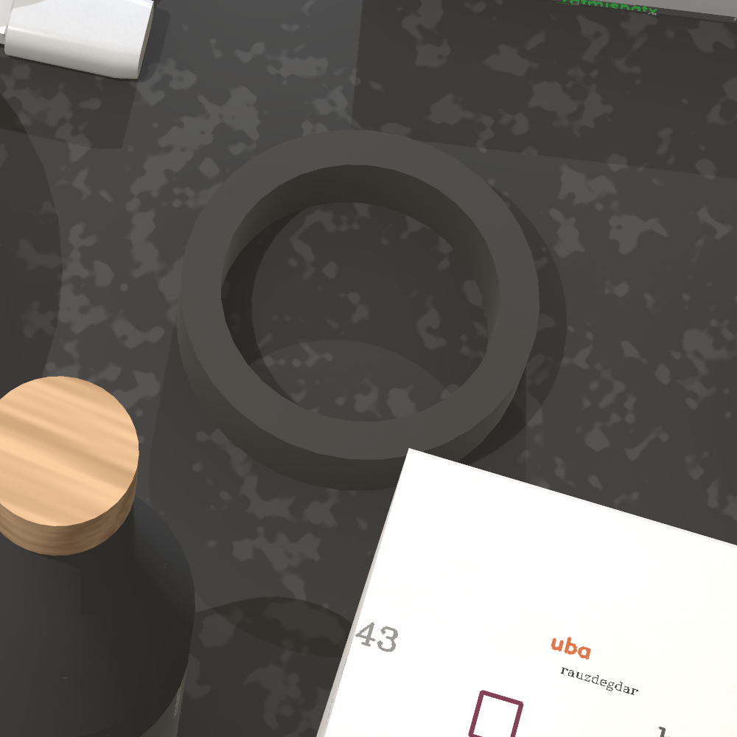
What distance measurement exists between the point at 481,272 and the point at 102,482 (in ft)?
0.940

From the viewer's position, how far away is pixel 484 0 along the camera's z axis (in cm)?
86.5

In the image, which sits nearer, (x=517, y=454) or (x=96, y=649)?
(x=96, y=649)

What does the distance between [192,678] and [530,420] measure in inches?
4.69

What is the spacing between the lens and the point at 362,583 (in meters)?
0.793

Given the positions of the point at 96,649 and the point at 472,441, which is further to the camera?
the point at 472,441

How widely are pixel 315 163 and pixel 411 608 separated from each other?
1.157ft

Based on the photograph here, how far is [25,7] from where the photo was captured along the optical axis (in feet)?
2.730

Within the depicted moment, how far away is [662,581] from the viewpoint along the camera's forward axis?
47.9 cm

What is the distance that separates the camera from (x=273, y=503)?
0.799 meters

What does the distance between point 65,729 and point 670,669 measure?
0.191m

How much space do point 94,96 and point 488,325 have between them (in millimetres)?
130

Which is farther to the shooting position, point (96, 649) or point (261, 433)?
point (261, 433)

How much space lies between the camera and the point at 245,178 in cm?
80.8

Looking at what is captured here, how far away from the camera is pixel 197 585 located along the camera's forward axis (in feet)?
2.585

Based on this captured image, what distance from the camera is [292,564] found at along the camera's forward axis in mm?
793

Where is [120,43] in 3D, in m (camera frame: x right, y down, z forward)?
(-0.070, -0.091, 0.831)

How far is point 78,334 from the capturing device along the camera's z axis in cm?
81.2

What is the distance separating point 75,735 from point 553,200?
0.274 meters

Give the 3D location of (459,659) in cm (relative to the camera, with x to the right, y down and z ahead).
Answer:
(1.4, 4.6, 47.1)

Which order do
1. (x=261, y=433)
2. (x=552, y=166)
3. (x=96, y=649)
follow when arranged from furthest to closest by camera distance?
(x=552, y=166) → (x=261, y=433) → (x=96, y=649)

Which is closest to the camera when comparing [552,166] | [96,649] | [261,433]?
[96,649]

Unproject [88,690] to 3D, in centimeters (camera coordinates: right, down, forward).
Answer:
(-5.8, 6.7, 61.7)
